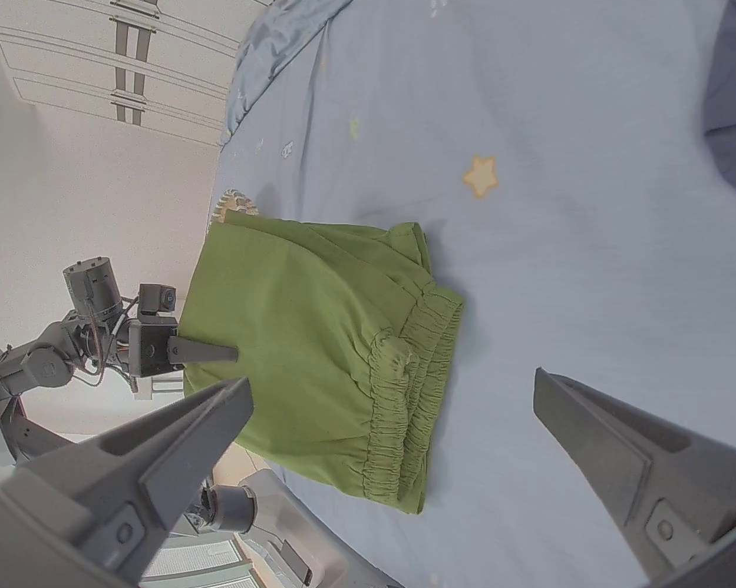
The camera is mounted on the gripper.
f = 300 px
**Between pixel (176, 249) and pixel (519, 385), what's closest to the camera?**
Pixel (519, 385)

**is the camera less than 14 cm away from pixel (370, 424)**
No

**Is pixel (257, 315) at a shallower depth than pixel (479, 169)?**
No

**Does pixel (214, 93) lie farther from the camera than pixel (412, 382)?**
Yes

